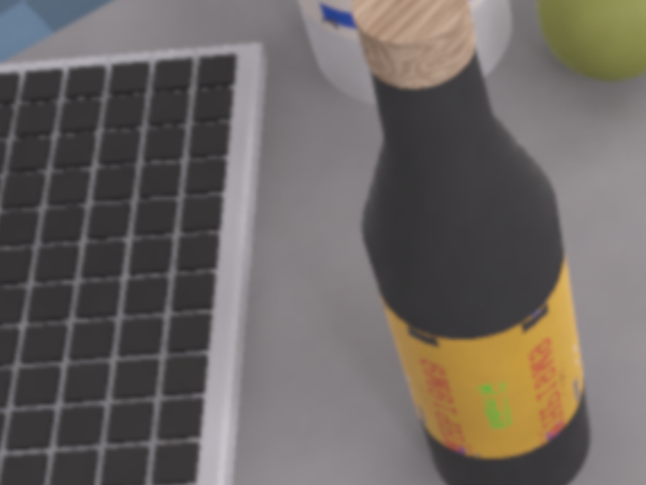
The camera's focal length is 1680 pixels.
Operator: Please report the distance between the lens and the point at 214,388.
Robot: 64.3 cm
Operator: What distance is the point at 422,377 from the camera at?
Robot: 54.4 cm
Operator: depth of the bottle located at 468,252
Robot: 48.5 cm
